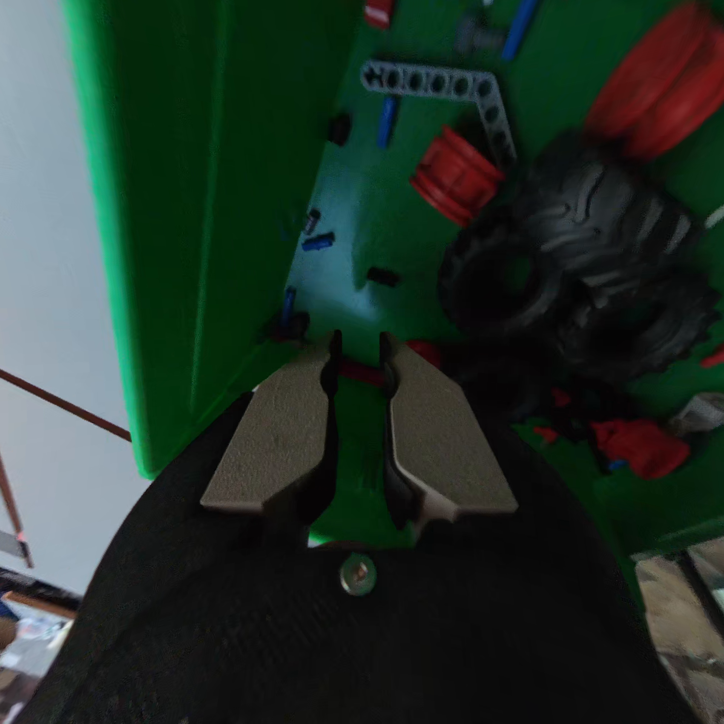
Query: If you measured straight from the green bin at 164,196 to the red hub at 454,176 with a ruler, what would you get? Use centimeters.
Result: approximately 9.2 cm
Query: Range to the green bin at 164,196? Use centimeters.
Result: approximately 6.7 cm
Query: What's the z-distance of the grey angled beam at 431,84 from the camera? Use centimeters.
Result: approximately 10.9 cm
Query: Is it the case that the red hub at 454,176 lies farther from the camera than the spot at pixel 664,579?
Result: no
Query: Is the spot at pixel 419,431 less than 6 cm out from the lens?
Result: no
